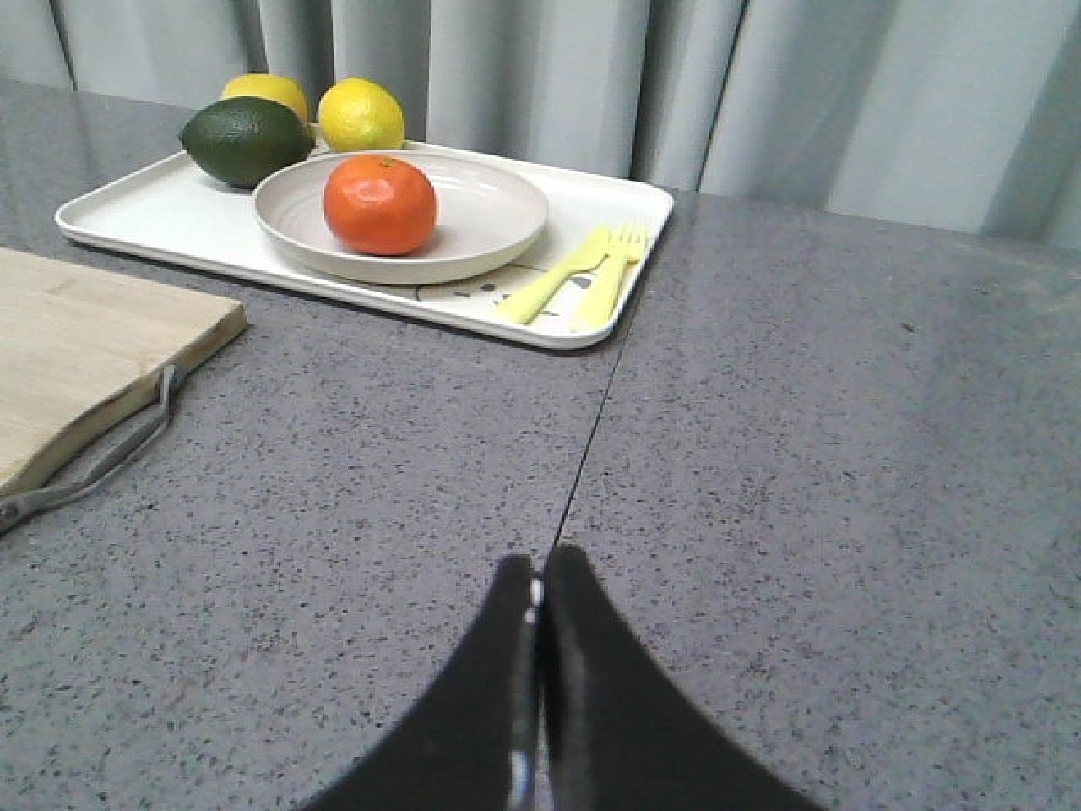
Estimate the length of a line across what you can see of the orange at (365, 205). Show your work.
Real size ≈ 7.1 cm
Edges: (323, 205), (436, 205)
Size in the image = 436 − 323 = 113 px
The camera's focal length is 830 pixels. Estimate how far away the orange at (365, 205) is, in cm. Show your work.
Distance = focal length × real size ÷ size in the image = 830 × 7.1 ÷ 113 = 52.2 cm
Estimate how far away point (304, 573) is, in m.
0.326
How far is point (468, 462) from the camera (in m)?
0.390
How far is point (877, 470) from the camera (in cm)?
41.0
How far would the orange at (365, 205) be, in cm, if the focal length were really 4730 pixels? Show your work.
Distance = focal length × real size ÷ size in the image = 4730 × 7.1 ÷ 113 = 297.2 cm
